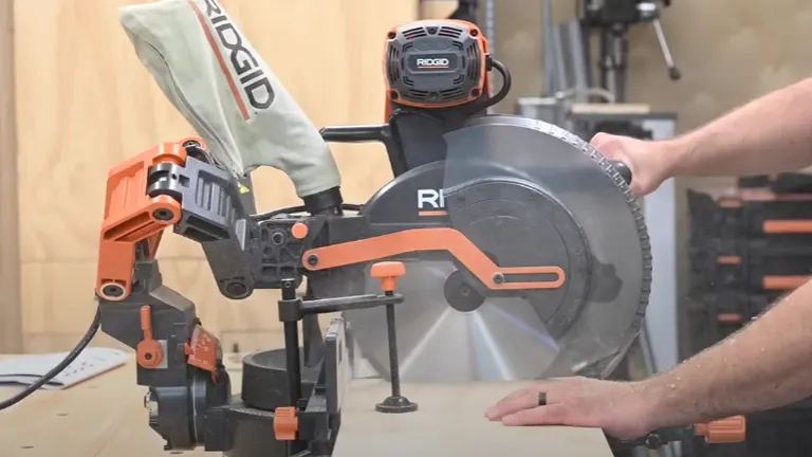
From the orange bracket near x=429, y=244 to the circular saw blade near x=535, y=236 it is 10 cm.
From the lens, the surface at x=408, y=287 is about 120 cm away.
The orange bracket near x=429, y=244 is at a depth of 119 cm.
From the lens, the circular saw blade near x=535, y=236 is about 119 cm away.
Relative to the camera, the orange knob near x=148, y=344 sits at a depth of 119 cm.
